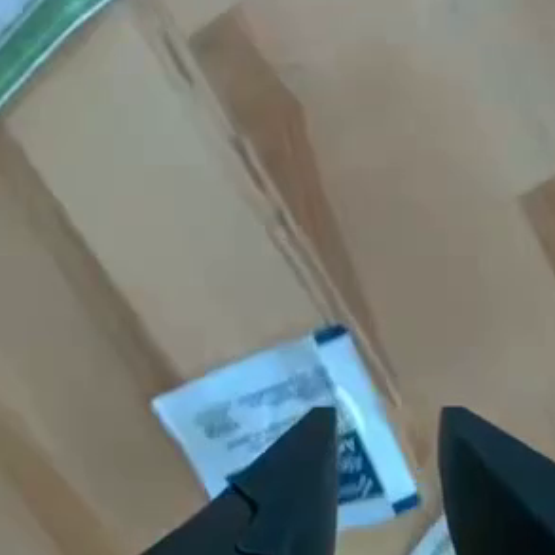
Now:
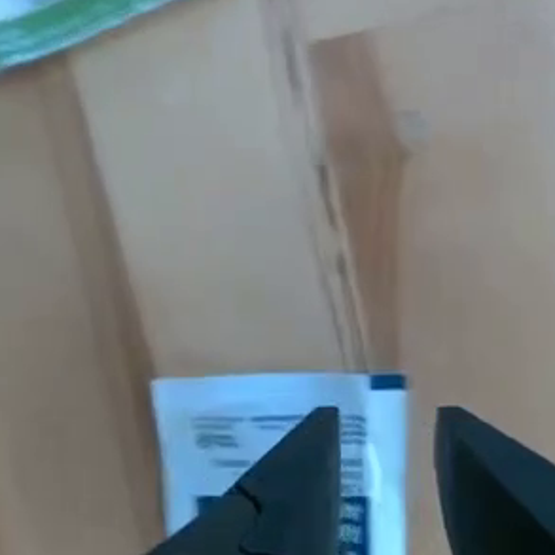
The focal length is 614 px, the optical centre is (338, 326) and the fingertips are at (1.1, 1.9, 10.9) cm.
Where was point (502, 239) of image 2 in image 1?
[407, 149]
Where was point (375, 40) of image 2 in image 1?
[242, 14]
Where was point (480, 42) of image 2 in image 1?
out of view
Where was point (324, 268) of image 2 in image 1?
[270, 228]
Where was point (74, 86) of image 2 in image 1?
[15, 145]
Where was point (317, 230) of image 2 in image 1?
[252, 198]
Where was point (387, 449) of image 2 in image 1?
[356, 389]
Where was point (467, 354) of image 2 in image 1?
[414, 262]
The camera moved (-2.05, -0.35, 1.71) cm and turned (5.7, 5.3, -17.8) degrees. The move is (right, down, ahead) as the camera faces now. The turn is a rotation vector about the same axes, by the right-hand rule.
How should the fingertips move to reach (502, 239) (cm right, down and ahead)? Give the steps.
Match in image 1: (407, 149)
Lens distortion: small
With the camera's turn undone = (407, 149) rotated by (-5.7, -5.3, 17.8) degrees = (390, 234)
Disparity in x = 390 - 502 = -112 px
Pixels from centre = 390 - 338 = 52 px
Depth = (focal length * move right - pixels from centre * move ahead) / disparity = (614 * (-2.05) - 52 * 1.71) / (-112) = (-1258.7 - 88.92) / (-112) = -1347.62 / (-112) = 12.0 cm
Right of the camera = (x - centre x) * depth / focal length = (502 - 338) * 12.0 / 614 = 3.2 cm
Down from the camera = (y - centre y) * depth / focal length = (239 - 326) * 12.0 / 614 = -1.7 cm
From the fingertips = (right, down, depth) - fingertips = (3.2, -1.7, 12.0) - (1.1, 1.9, 10.9) = (2.1, -3.6, 1.1) cm
Between the fingers? no
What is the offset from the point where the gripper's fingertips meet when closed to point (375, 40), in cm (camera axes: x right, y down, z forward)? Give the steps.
Match in image 1: (242, 14)
Lens distortion: small
With the camera's turn undone = (242, 14) rotated by (-5.7, -5.3, 17.8) degrees = (278, 61)
Disparity in x = 278 - 375 = -97 px
Pixels from centre = 278 - 338 = -60 px
Depth = (focal length * move right - pixels from centre * move ahead) / disparity = (614 * (-2.05) - (-60) * 1.71) / (-97) = (-1258.7 - (-102.6)) / (-97) = -1156.1 / (-97) = 11.9 cm
Right of the camera = (x - centre x) * depth / focal length = (375 - 338) * 11.9 / 614 = 0.7 cm
Down from the camera = (y - centre y) * depth / focal length = (40 - 326) * 11.9 / 614 = -5.5 cm
From the fingertips = (right, down, depth) - fingertips = (0.7, -5.5, 11.9) - (1.1, 1.9, 10.9) = (-0.4, -7.4, 1.0) cm
Between the fingers? no
